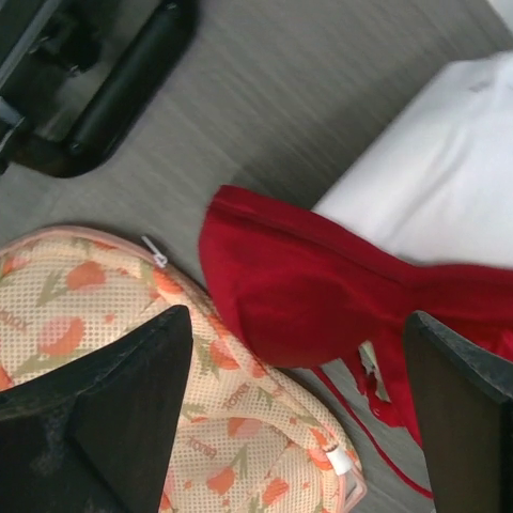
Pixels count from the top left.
gripper to the white cloth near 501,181: go left or go right? Answer: right
In the photo, does the laundry bag near 70,288 appear to the left of the hand? Answer: yes
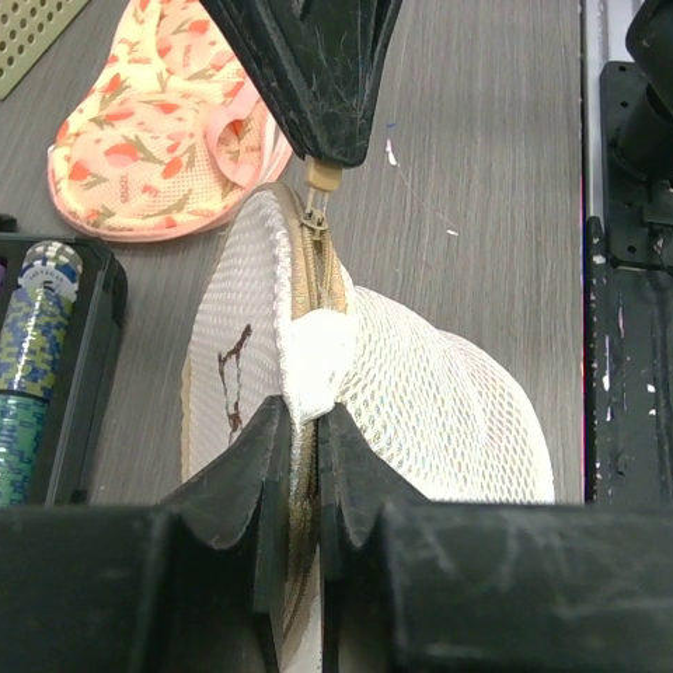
gripper to the peach floral garment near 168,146: go left or go right? Answer: left
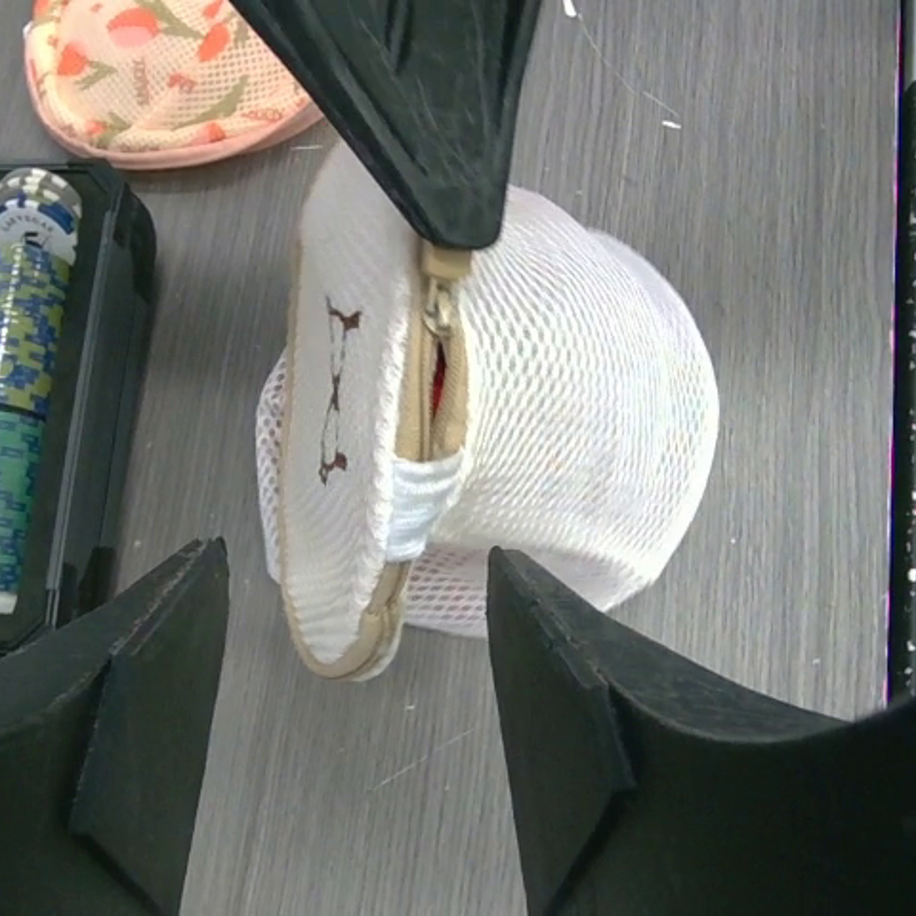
gripper to the laundry bag near 489,405: go left or go right? Answer: right
